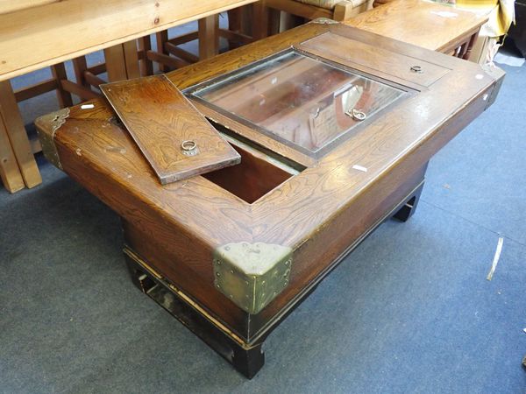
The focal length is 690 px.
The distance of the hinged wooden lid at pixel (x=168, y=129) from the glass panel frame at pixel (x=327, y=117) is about 0.42 metres.
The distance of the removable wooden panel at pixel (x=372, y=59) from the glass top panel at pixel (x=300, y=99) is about 0.29 metres.
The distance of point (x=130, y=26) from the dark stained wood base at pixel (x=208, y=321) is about 0.79 metres.
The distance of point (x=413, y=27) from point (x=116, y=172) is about 1.25 metres.
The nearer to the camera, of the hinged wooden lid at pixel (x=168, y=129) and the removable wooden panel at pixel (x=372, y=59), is the hinged wooden lid.
